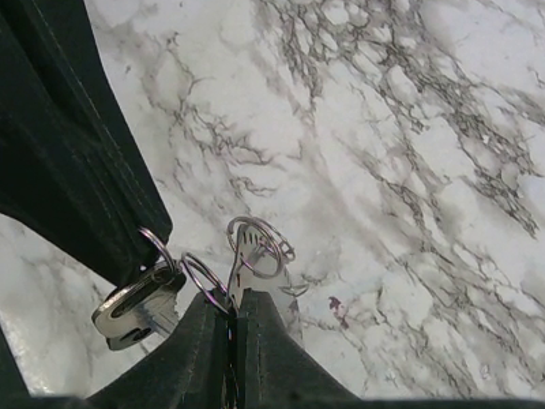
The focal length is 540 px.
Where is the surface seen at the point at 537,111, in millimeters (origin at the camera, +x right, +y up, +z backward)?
(229, 80, -470)

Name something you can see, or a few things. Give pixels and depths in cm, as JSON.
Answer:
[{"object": "silver key", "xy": [135, 307], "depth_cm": 13.0}]

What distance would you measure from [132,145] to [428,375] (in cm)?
31.5

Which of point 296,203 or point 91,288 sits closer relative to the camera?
point 91,288

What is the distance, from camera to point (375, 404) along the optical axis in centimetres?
3.3

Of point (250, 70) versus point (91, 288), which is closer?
point (91, 288)

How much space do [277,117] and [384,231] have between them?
126 millimetres

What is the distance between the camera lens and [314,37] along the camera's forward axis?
0.480 meters

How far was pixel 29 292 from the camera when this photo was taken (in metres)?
0.363

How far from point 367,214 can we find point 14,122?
34.0cm

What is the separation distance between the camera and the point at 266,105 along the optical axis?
0.445 meters

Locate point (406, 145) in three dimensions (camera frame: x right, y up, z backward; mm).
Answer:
(109, 48, -442)

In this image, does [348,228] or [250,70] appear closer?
[348,228]

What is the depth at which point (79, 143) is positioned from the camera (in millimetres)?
104

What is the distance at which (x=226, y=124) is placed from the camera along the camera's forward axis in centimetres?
43.4

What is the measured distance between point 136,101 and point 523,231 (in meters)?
0.324

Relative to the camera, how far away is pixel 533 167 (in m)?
0.445

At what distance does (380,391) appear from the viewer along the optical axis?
1.170 feet
